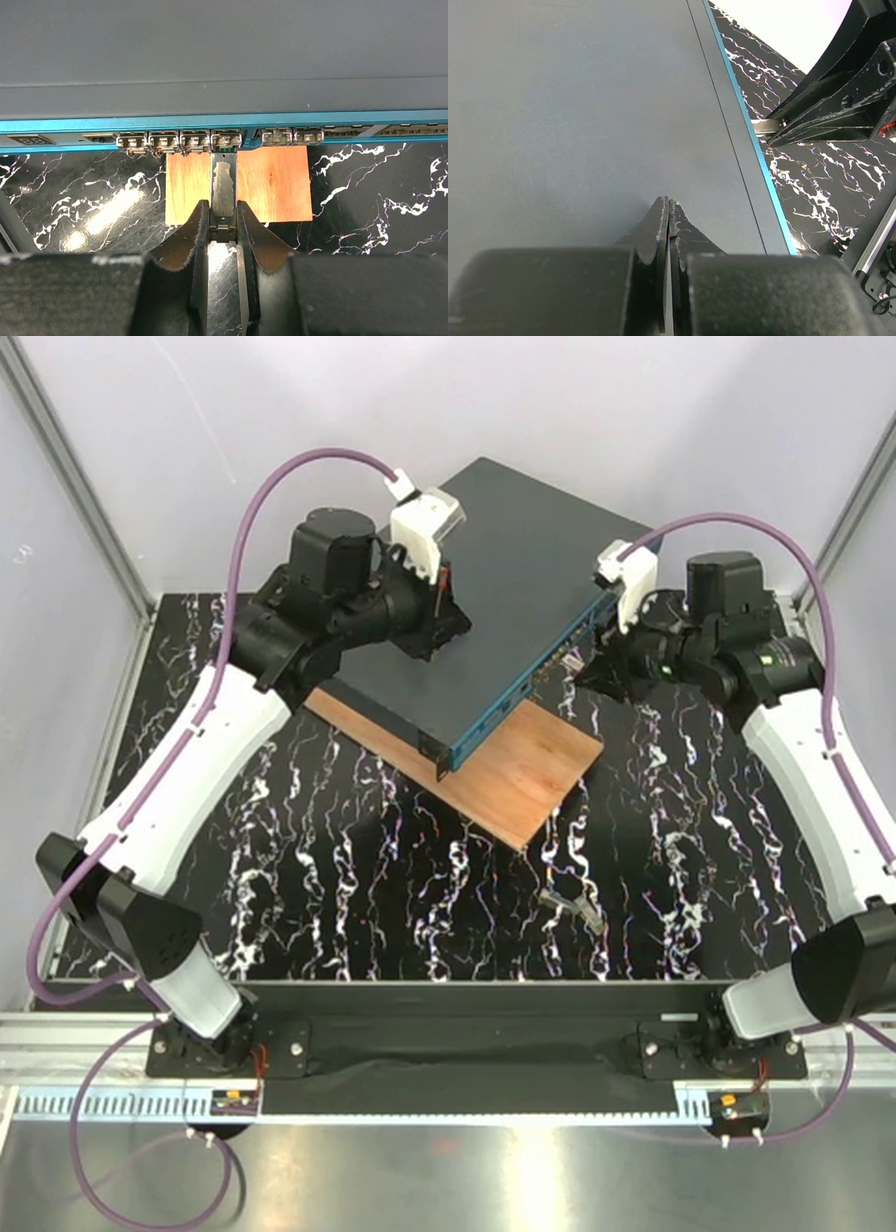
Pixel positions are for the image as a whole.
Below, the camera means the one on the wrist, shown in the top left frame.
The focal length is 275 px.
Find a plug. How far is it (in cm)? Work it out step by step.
Location: (224, 185)
Edges: (222, 242), (224, 153)
Size in pixels = sqrt((224 - 222)**2 + (242 - 153)**2) = 89 px
Physical size ~ 4.2 cm
Distance from the camera = focal length * physical size / size in pixels = 275 * 4.2 / 89 = 13.0 cm
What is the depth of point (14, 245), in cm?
44.0
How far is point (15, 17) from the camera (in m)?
0.127
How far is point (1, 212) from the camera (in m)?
0.450
